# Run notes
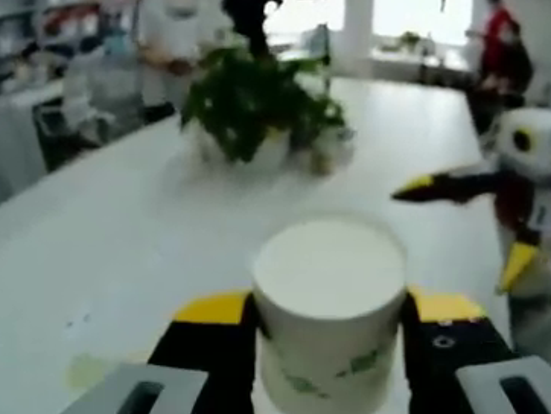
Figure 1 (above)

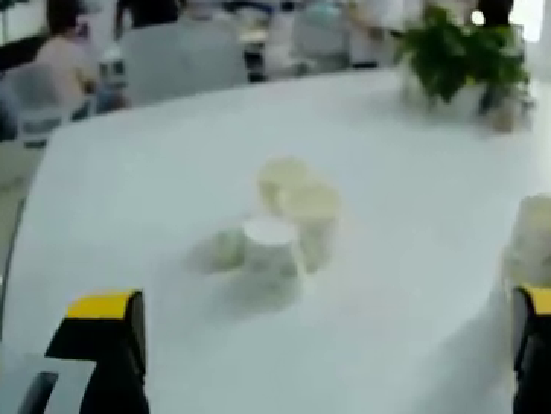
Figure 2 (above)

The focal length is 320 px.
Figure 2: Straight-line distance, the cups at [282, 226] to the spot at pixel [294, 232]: 1.5 centimeters.
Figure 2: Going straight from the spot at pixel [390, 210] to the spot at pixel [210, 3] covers 494.8 centimeters.
